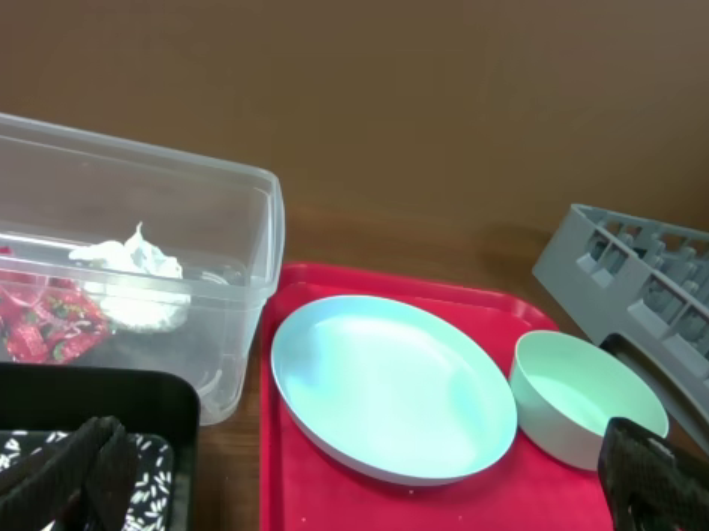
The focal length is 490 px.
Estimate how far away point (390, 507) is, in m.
0.283
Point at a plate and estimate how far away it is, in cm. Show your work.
Pixel: (394, 390)
Opposite edges: (276, 333), (507, 449)
Span in the image = sqrt((507 - 276)^2 + (449 - 333)^2) = 258 px
True span ≈ 18.2 cm
Distance = focal length * true span / span in the image = 490 * 18.2 / 258 = 34.6 cm
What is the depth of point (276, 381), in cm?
32.1
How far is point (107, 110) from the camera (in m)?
0.525
